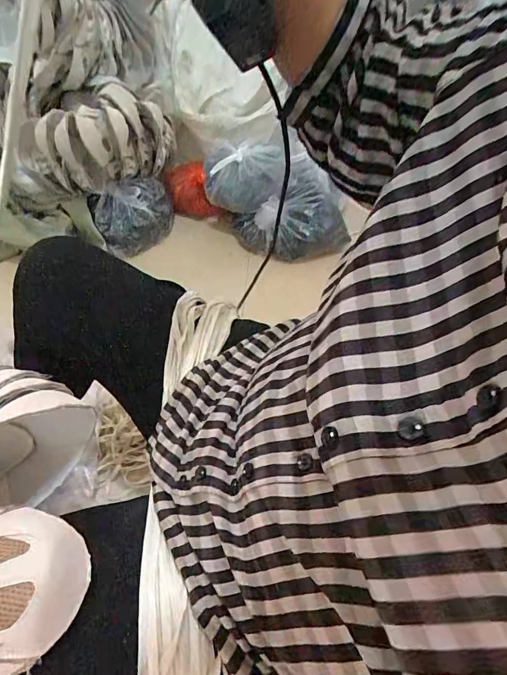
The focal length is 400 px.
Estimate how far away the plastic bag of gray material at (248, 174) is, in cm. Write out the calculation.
Edges: (203, 169), (284, 169)
Actual size ≈ 21.2 cm
Apparent size = 284 − 203 = 81 px
Distance = focal length × actual size ÷ apparent size = 400 × 21.2 ÷ 81 = 104.7 cm
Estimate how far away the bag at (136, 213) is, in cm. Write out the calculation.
Edges: (96, 229), (169, 194)
Actual size ≈ 21.8 cm
Apparent size = √((169 − 96)² + (229 − 194)²) = 81 px
Distance = focal length × actual size ÷ apparent size = 400 × 21.8 ÷ 81 = 107.7 cm
